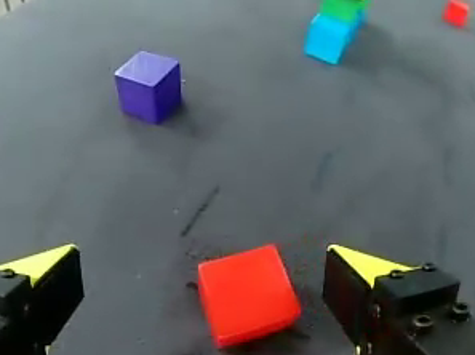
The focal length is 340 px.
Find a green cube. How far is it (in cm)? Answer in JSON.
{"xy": [341, 7], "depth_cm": 24.5}
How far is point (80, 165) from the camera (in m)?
0.181
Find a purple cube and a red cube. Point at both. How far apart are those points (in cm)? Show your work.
Purple cube: pixel (149, 79), depth ≈ 18.8 cm
Red cube: pixel (248, 299), depth ≈ 10.7 cm
Offset across the image ≈ 10.1 cm
Depth offset = 18.8 - 10.7 = 8.1 cm
Straight-line distance = √(offset across the image² + depth offset²) = √(10.1² + 8.1²) = 12.9 cm
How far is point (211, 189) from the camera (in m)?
0.173
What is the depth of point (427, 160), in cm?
18.9
